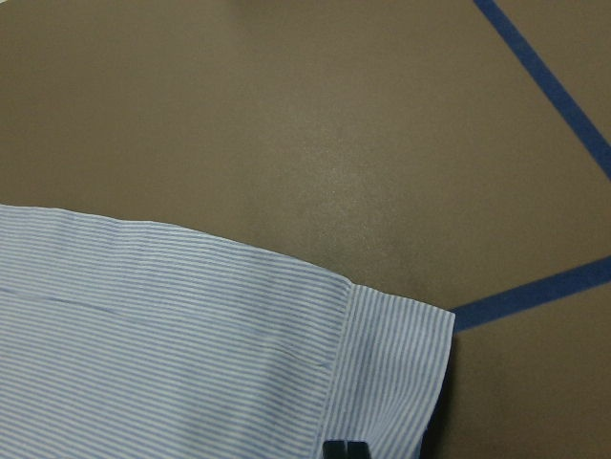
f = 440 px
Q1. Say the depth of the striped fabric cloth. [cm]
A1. 22 centimetres

